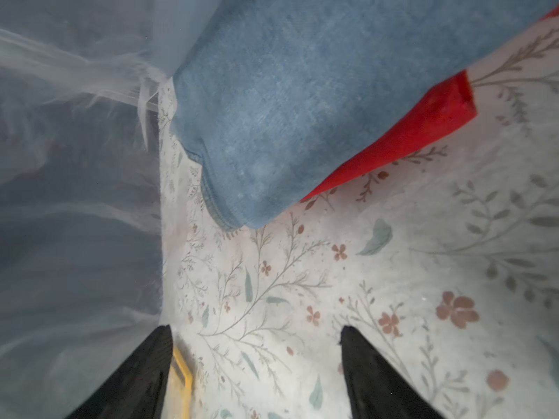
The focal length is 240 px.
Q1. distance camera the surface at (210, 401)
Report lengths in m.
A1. 0.298 m.

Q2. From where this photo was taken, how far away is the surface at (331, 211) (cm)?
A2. 18.8 cm.

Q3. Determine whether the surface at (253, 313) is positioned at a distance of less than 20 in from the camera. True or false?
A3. True.

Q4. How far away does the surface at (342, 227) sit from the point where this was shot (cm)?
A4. 18.0 cm.

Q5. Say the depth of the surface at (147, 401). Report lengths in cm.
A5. 7.7 cm.

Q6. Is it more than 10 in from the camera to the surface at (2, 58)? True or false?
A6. True.

